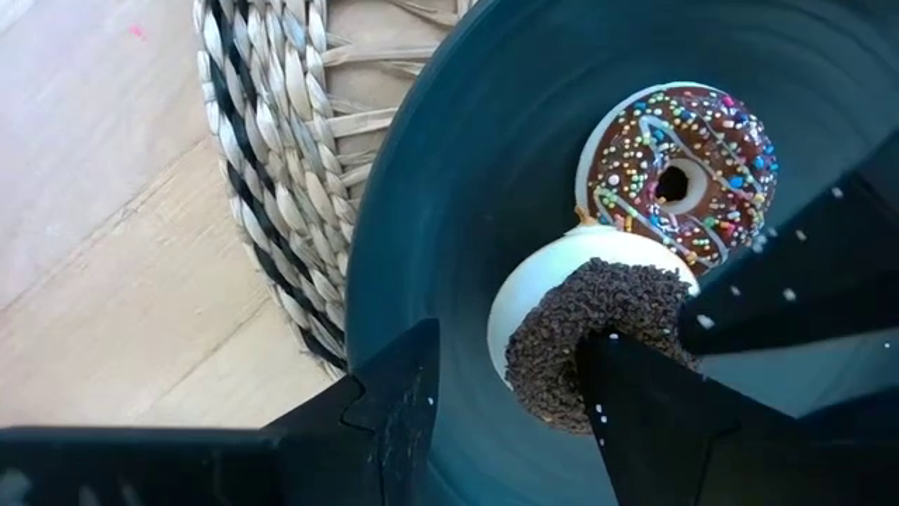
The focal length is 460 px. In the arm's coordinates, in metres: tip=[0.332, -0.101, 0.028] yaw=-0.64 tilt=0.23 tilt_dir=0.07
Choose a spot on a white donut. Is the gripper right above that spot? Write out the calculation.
White donut: pixel (590, 331)
Where the gripper would land: (495, 336)
Gap right in the image ≈ 0.013 m
Gap up in the image ≈ 0.009 m
Image right, in the arm's axes = (cos(yaw), sin(yaw)) = (cos(-0.64), sin(-0.64)) = (0.802, -0.597)
Image up, in the arm's axes = (-sin(yaw), cos(yaw)) = (0.597, 0.802)
Move = gap right · image right + gap up · image up = 0.013 · (0.802, -0.597) + 0.009 · (0.597, 0.802) = (0.016, -0.001) m
New position = tip + move = (0.332, -0.101) + (0.016, -0.001) = (0.348, -0.102) m
Length of the move = √(0.016² + (-0.001)²) = 0.016 m
Lined up (within 0.02 m)? 0.016 < 0.02, so yes
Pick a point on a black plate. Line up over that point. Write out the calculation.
Black plate: pixel (464, 211)
Where the gripper would land: (495, 336)
Gap right in the image ≈ -0.005 m
Gap up in the image ≈ 0.029 m
Image right, in the arm's axes = (cos(yaw), sin(yaw)) = (cos(-0.64), sin(-0.64)) = (0.802, -0.597)
Image up, in the arm's axes = (-sin(yaw), cos(yaw)) = (0.597, 0.802)
Move = gap right · image right + gap up · image up = -0.005 · (0.802, -0.597) + 0.029 · (0.597, 0.802) = (0.013, 0.026) m
New position = tip + move = (0.332, -0.101) + (0.013, 0.026) = (0.345, -0.075) m
Length of the move = √(0.013² + 0.026²) = 0.029 m
Lined up before moving (within 0.02 m)? 0.029 ≥ 0.02, so no
